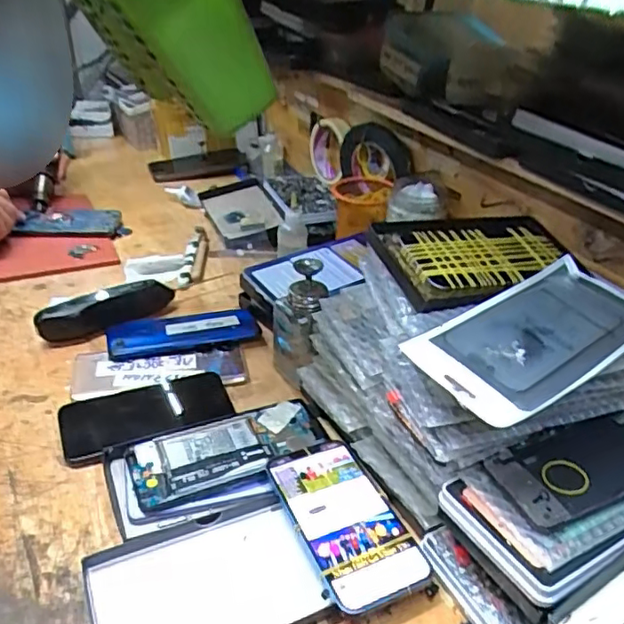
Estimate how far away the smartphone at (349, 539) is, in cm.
43.1
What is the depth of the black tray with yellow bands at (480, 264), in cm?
47.1
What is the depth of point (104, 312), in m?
0.618
